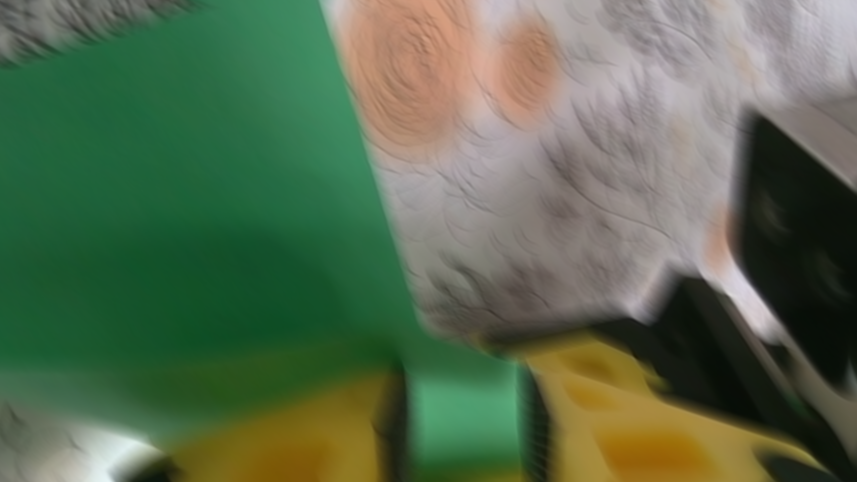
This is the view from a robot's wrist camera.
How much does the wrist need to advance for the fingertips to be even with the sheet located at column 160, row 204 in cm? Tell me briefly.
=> It's 0.7 centimetres.
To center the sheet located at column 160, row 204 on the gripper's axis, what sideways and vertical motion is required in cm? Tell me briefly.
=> 4.6 centimetres to the left and 2.9 centimetres up.
